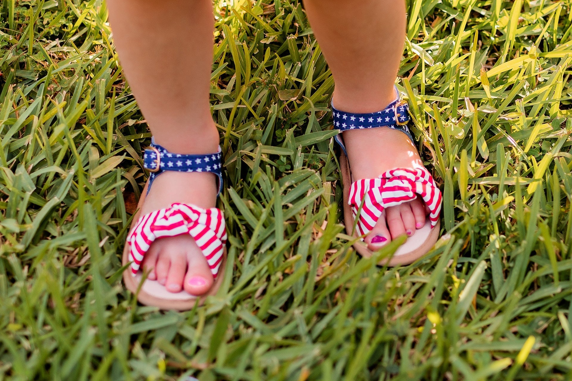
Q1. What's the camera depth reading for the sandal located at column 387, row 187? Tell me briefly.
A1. Looks like 66.0 cm.

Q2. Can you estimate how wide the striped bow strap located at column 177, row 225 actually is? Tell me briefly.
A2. I'd estimate 7.1 cm.

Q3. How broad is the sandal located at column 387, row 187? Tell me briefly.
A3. That'd be about 6.8 cm.

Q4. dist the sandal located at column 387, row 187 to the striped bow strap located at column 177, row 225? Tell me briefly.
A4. About 16.0 cm, straight-line.

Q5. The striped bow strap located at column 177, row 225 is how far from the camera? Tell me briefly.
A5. About 63.0 cm.

